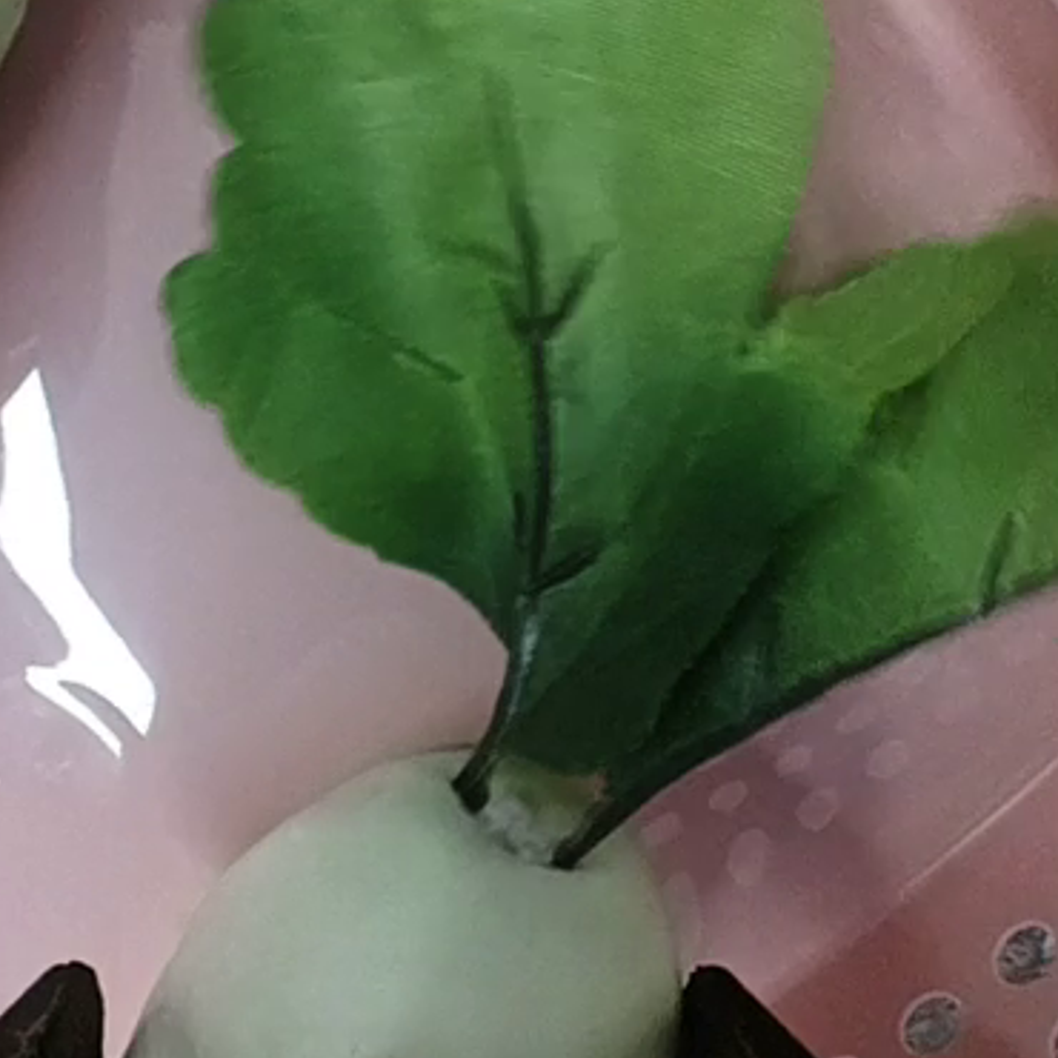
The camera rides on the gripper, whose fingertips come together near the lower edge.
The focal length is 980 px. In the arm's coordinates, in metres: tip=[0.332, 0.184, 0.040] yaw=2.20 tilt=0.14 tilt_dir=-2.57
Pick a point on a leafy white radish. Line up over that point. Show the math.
Leafy white radish: at (396, 1016)
Where the gripper would land: (388, 901)
Offset right in the picture ≈ 0.001 m
Offset up in the picture ≈ 0.017 m (as if seen from straight overhead; perspective puts the point's pixel below the landing spot)
Picture right, in the arm's axes = (cos(yaw), sin(yaw)) = (cos(2.20), sin(2.20)) = (-0.589, 0.808)
Picture up, in the arm's axes = (-sin(yaw), cos(yaw)) = (-0.808, -0.589)
Move = offset right × picture right + offset up × picture up = 0.001 × (-0.589, 0.808) + 0.017 × (-0.808, -0.589) = (-0.014, -0.009) m
New position = tip + move = (0.332, 0.184) + (-0.014, -0.009) = (0.318, 0.175) m
Length of the move = √((-0.014)² + (-0.009)²) = 0.017 m
Lined up to begin with (within 0.02 m)? 0.017 < 0.02, so yes
